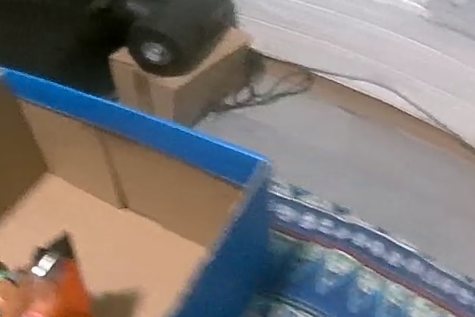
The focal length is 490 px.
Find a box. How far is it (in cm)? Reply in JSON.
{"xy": [184, 97], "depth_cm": 87.7}
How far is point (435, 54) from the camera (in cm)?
73.4
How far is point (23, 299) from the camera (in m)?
0.260
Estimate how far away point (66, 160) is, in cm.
38.2
